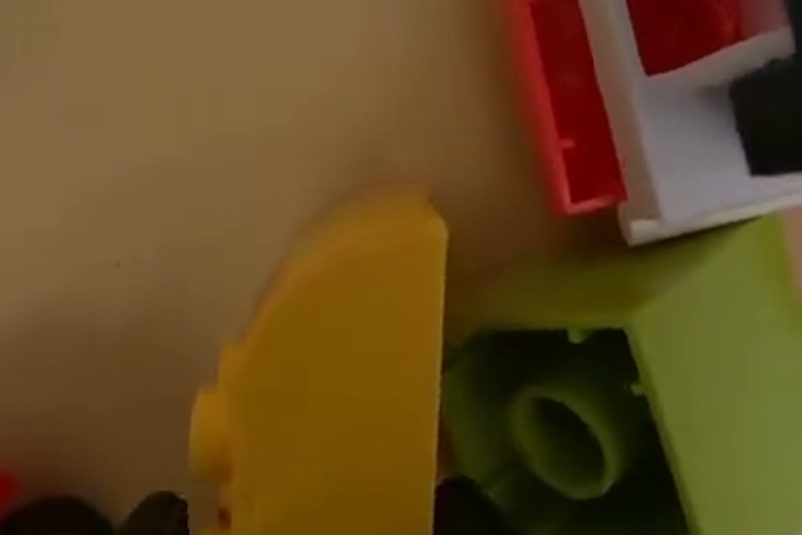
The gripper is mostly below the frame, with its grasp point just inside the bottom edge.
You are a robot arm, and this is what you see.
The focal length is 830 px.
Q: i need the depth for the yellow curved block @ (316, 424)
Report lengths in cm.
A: 6.7
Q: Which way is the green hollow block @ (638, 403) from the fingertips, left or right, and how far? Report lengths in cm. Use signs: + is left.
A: -3.3
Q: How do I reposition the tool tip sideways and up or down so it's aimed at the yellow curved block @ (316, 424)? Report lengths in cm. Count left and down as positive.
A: (+0.0, -2.9)
